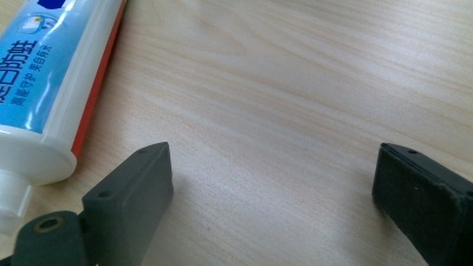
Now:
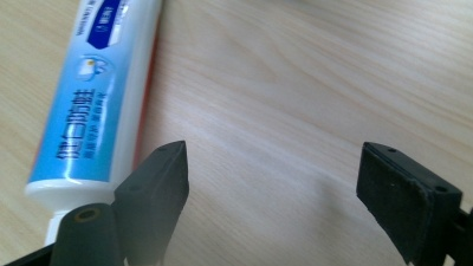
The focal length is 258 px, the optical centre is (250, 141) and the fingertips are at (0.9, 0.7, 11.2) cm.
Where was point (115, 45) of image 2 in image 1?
[69, 8]
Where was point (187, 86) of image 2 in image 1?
[152, 62]
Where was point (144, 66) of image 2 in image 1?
[104, 36]
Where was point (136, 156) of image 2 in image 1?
[84, 123]
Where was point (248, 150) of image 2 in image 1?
[222, 121]
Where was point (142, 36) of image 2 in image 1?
[103, 6]
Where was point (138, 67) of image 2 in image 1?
[96, 33]
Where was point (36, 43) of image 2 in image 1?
out of view
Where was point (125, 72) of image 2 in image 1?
[79, 35]
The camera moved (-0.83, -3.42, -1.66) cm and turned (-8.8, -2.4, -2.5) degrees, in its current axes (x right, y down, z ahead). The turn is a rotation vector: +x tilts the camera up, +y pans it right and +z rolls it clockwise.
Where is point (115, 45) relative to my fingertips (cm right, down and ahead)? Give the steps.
Same point in image 1: (69, 8)
Lens distortion: small
With the camera's turn undone = (69, 8) rotated by (8.8, 2.4, 2.5) degrees = (75, -50)
Disparity in y = -50 - 45 = -95 px
Pixels from centre = -50 - 141 = -191 px
Depth = (focal length × move down - pixels from centre × move ahead) / disparity = (258 × (-3.42) - (-191) × (-1.66)) / (-95) = (-882.36 - 317.06) / (-95) = -1199.42 / (-95) = 12.6 cm
Right of the camera ≈ -6.7 cm
Down from the camera ≈ -4.8 cm
From the fingertips = (right, down, depth) - fingertips = (-6.7, -4.8, 12.6) - (0.9, 0.7, 11.2) = (-7.6, -5.5, 1.4) cm
Between the fingers? no
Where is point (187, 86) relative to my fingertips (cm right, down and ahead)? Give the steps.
Same point in image 1: (152, 62)
Lens distortion: small
With the camera's turn undone = (152, 62) rotated by (8.8, 2.4, 2.5) degrees = (163, 13)
Disparity in y = 13 - 86 = -73 px
Pixels from centre = 13 - 141 = -128 px
Depth = (focal length × move down - pixels from centre × move ahead) / disparity = (258 × (-3.42) - (-128) × (-1.66)) / (-73) = (-882.36 - 212.48) / (-73) = -1094.84 / (-73) = 15.0 cm
Right of the camera = (x - centre x) × depth / focal length = (187 - 250) × 15.0 / 258 = -3.7 cm
Down from the camera = (y - centre y) × depth / focal length = (86 - 141) × 15.0 / 258 = -3.2 cm
From the fingertips = (right, down, depth) - fingertips = (-3.7, -3.2, 15.0) - (0.9, 0.7, 11.2) = (-4.6, -3.9, 3.8) cm
Between the fingers? no
